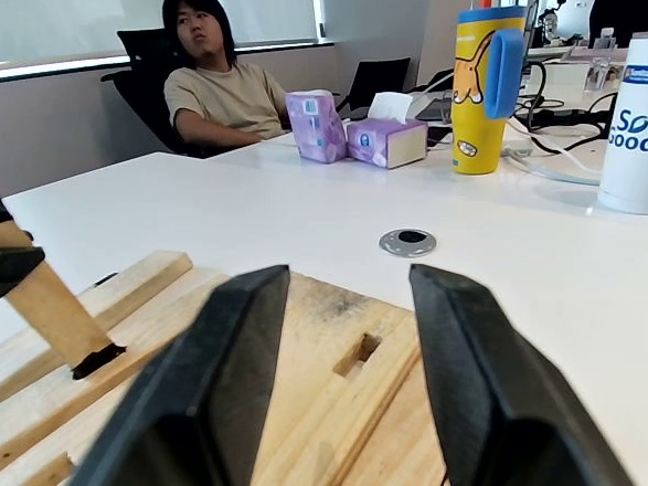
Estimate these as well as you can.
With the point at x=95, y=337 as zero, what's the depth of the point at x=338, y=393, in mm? -40 mm.
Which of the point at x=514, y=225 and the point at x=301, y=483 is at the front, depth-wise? The point at x=301, y=483.
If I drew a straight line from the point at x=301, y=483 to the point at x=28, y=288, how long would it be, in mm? 169 mm.
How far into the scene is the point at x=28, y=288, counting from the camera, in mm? 179 mm.
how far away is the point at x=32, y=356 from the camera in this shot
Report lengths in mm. 221 mm.
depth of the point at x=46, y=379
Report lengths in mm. 211 mm.
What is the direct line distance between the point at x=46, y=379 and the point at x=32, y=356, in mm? 23 mm.
